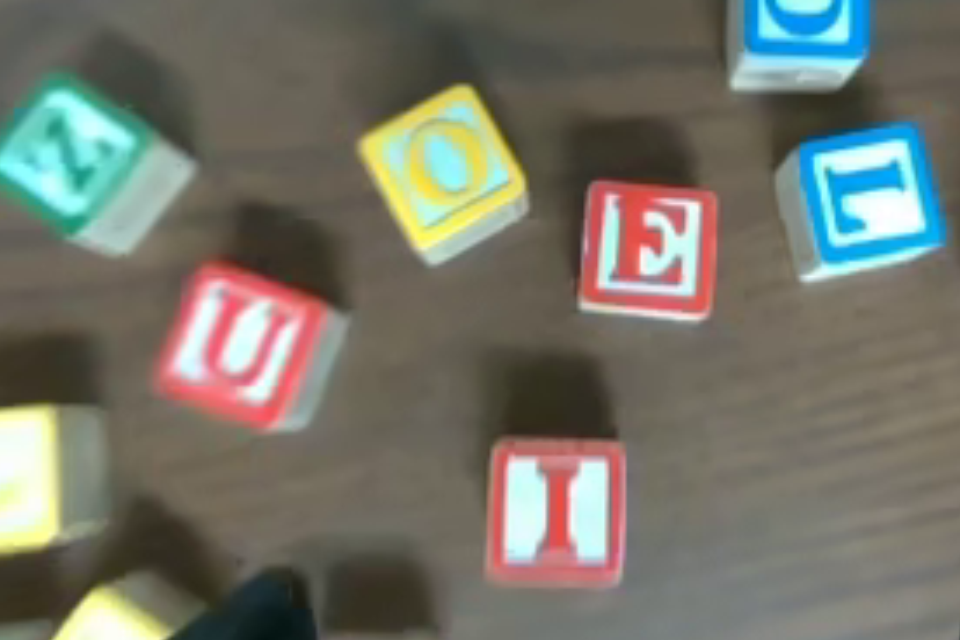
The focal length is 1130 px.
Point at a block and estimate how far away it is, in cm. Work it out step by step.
Position in the image: (436, 151)
Endpoints: (391, 206), (503, 142)
Size in pixels = √((503 - 391)² + (206 - 142)²) = 129 px
Actual size ≈ 2.9 cm
Distance from the camera = focal length · actual size / size in pixels = 1130 · 2.9 / 129 = 25.4 cm
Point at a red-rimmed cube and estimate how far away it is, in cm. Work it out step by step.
Position in the image: (551, 478)
Endpoints: (556, 443), (556, 586)
Size in pixels = 586 - 443 = 143 px
Actual size ≈ 3.1 cm
Distance from the camera = focal length · actual size / size in pixels = 1130 · 3.1 / 143 = 24.5 cm
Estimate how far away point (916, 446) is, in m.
0.28
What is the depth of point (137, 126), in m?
0.26
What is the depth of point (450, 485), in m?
0.28
